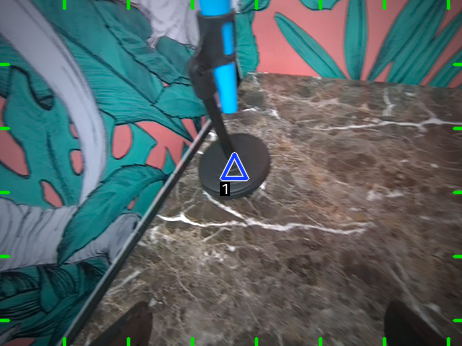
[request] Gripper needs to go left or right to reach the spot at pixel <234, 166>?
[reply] left
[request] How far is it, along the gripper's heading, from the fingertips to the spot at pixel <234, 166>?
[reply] 259 mm
